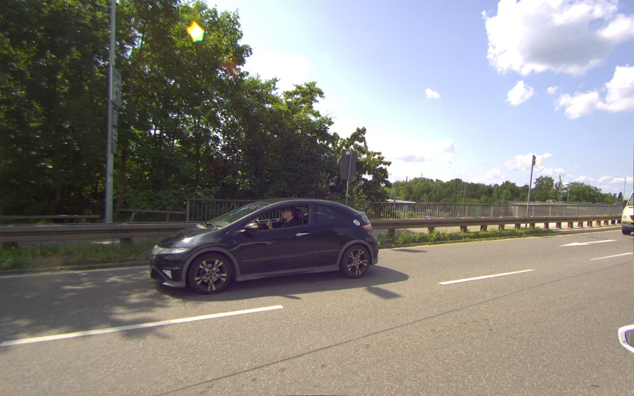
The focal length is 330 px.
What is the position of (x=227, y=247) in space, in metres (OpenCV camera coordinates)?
(-1.44, 0.71, 5.06)

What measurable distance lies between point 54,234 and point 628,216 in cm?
2286

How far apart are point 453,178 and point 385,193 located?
18.1 m

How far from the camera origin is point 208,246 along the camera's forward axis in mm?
5231

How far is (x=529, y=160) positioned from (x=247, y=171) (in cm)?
1316

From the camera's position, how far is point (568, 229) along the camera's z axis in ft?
54.2

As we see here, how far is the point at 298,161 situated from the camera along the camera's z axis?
13.1 meters

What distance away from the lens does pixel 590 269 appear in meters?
7.22

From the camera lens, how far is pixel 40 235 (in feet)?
21.7

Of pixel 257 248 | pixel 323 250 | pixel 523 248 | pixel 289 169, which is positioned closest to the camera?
pixel 257 248

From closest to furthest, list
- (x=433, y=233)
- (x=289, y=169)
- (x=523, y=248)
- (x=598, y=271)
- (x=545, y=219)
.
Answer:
(x=598, y=271), (x=523, y=248), (x=433, y=233), (x=289, y=169), (x=545, y=219)

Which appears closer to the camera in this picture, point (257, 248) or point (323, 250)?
point (257, 248)

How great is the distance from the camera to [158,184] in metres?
12.1

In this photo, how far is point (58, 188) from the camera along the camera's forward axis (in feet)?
39.1

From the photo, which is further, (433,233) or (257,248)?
(433,233)

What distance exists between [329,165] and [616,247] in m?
10.3

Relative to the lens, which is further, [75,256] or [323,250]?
[75,256]

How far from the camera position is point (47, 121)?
1053cm

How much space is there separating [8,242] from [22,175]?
633 cm

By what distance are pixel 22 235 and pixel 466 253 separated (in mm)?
10165

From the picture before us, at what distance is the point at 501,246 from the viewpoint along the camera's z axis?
10.5 m

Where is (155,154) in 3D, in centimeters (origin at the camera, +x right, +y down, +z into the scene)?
(-569, -152, 1124)

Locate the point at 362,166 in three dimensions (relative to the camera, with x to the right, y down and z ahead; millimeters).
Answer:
(2406, -1791, 18092)
